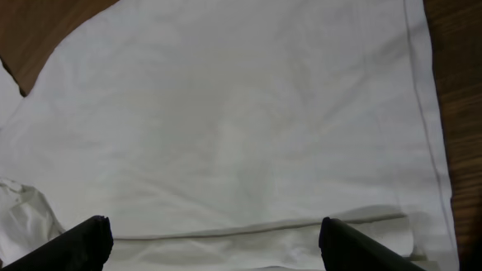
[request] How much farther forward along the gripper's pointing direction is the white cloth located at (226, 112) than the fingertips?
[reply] 14.7 centimeters
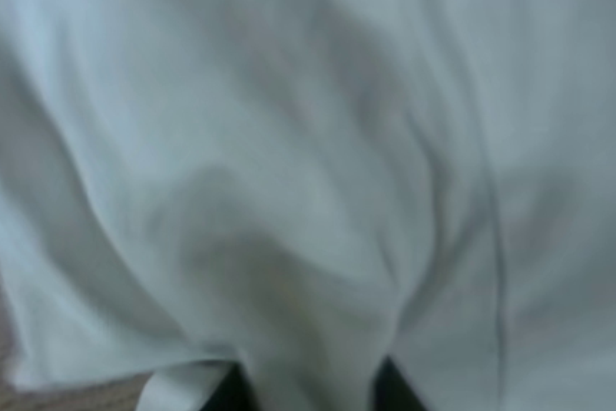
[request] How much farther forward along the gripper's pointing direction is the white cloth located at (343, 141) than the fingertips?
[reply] 3.3 centimeters
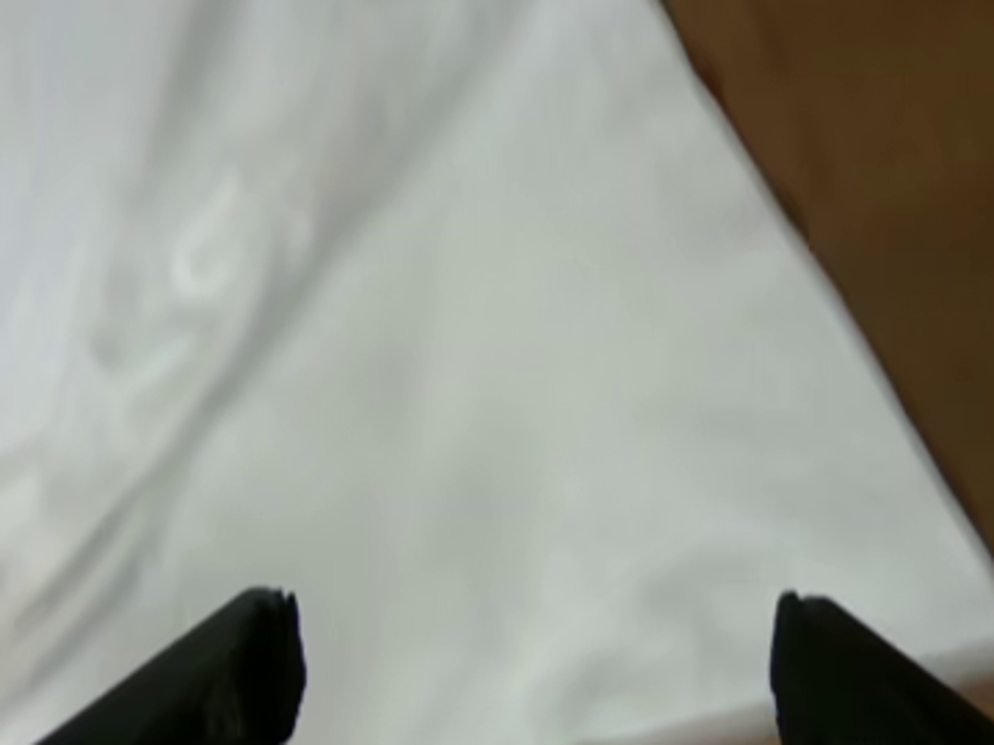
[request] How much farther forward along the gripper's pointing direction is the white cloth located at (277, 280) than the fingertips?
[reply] 21.9 centimeters
